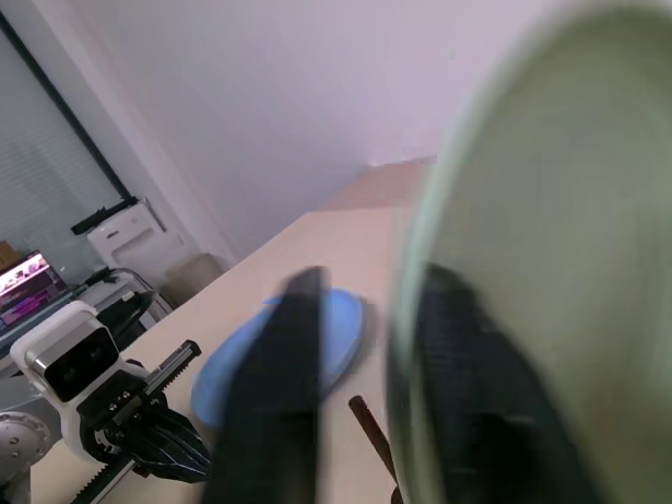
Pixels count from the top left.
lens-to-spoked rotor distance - not in view
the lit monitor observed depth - 142.3 cm
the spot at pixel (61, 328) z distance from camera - 24.5 cm
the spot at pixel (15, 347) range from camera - 23.9 cm
